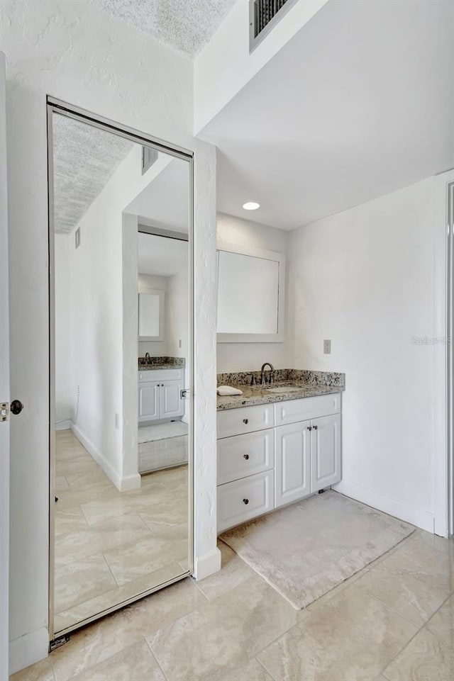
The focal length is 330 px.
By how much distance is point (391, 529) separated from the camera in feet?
7.07

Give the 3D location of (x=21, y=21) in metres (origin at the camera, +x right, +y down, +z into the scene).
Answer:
(-0.75, -1.17, 1.20)

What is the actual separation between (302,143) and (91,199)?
3.76ft

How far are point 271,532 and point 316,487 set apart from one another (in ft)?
1.90

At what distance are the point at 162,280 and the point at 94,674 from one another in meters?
1.60

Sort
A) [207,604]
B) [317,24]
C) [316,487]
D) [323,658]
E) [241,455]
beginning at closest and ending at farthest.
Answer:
[317,24] < [323,658] < [207,604] < [241,455] < [316,487]

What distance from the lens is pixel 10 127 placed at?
1.20 metres

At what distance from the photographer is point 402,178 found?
7.14ft

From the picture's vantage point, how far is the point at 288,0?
3.72 feet

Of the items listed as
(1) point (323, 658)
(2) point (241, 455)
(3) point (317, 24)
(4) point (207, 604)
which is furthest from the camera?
(2) point (241, 455)

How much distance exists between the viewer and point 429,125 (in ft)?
5.35

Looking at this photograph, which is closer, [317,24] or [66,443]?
[317,24]

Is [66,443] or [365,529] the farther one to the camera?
[365,529]

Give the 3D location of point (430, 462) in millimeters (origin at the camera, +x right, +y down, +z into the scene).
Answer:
(1336, 802, 2154)

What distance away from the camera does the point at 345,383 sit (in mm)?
2684

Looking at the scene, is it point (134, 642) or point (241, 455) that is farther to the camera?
point (241, 455)

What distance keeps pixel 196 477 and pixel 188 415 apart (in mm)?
322

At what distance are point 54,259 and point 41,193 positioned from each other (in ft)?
0.81

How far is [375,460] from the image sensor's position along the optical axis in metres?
2.46

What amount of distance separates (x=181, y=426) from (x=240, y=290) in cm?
144

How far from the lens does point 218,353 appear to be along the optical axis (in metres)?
2.67

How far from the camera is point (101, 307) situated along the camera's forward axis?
59.4 inches

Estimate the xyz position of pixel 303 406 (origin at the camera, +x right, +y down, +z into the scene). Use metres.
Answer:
(0.57, 0.49, 2.42)
